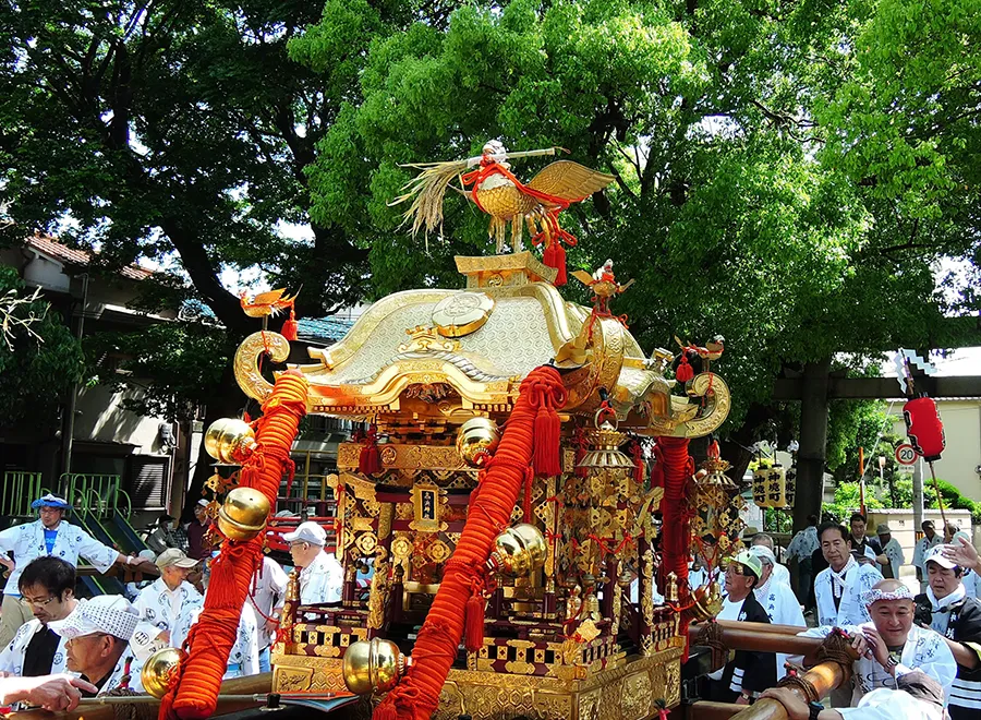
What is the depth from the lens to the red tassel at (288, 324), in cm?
462.1
